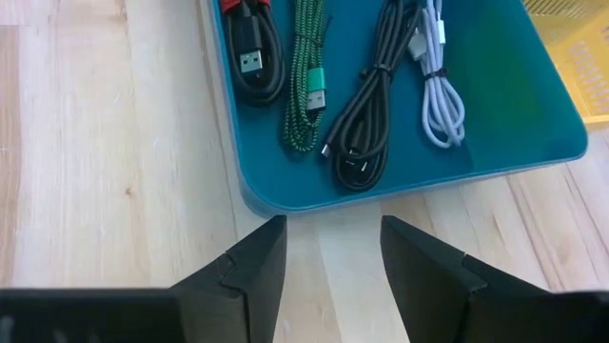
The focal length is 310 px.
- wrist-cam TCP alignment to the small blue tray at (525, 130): right: 12.9 centimetres / up: 1.2 centimetres
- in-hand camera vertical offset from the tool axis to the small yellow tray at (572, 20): up: 8.7 centimetres
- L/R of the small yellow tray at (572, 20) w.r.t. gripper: right
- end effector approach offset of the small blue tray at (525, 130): 9.8 centimetres
